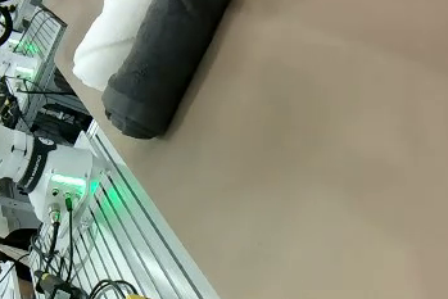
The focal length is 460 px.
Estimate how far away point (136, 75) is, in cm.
48.0
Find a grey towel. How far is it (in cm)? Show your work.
Pixel: (164, 48)
Edge pixels: (137, 32), (201, 63)
Size in pixels = √((201 - 137)² + (63 - 32)²) = 71 px
Actual size ≈ 7.7 cm
Depth = focal length × actual size / size in pixels = 460 × 7.7 / 71 = 49.9 cm
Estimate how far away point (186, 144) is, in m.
0.482
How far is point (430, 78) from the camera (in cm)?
25.8
